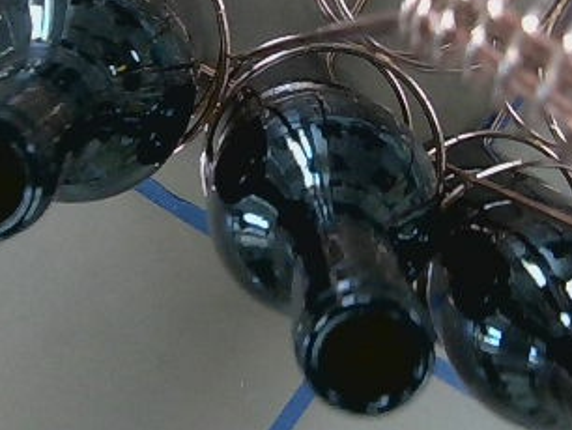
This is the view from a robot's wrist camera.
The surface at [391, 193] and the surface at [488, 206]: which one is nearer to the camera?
the surface at [391, 193]

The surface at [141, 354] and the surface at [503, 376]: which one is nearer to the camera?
the surface at [503, 376]

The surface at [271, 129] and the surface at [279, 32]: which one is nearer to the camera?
the surface at [271, 129]

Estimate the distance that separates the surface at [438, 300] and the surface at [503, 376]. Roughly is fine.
0.04 metres

